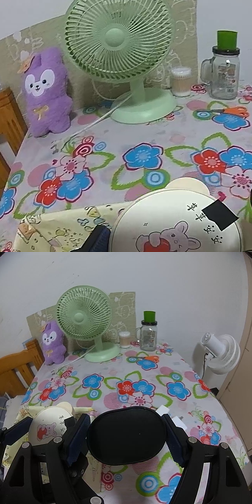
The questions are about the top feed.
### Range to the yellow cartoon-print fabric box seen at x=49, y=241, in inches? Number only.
8.7

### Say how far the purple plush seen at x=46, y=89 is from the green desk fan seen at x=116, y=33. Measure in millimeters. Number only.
250

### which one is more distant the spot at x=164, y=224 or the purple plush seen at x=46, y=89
purple plush seen at x=46, y=89

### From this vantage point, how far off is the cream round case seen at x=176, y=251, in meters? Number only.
0.094

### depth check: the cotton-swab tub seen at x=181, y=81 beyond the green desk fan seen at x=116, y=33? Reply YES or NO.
YES

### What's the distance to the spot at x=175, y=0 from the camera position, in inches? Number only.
21.1

